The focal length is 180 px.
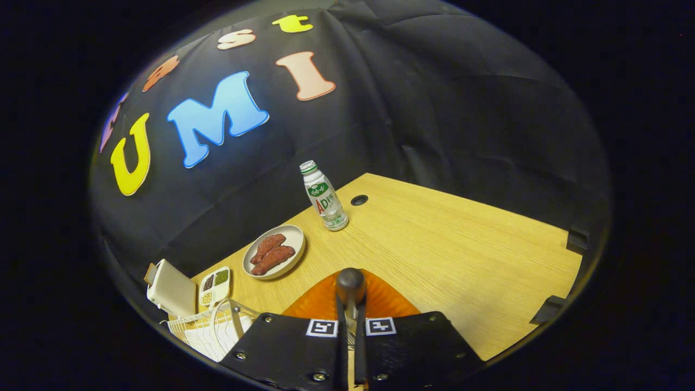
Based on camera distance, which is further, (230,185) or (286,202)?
(286,202)

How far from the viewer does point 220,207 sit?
49.3 centimetres

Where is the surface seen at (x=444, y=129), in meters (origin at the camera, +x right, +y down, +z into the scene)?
(0.348, -0.316, 0.552)

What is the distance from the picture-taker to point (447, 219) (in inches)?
12.95

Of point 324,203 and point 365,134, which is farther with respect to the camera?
point 365,134

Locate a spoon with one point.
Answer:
(350, 288)

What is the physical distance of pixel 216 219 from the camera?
19.30 inches

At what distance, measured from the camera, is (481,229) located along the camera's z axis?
0.26 m

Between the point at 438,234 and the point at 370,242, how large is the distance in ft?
0.46

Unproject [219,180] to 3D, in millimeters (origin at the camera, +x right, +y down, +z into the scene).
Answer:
(-448, -88, 475)

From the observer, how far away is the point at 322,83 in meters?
0.56

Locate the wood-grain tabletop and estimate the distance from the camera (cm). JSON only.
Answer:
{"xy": [461, 250], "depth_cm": 25.0}

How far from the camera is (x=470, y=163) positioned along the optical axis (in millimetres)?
541

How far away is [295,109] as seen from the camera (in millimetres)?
549

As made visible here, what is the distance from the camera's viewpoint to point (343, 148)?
689mm

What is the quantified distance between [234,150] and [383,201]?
52.0 centimetres

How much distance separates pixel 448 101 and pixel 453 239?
53.6cm

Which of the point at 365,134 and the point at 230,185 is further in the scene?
the point at 365,134

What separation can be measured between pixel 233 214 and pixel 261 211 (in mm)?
108
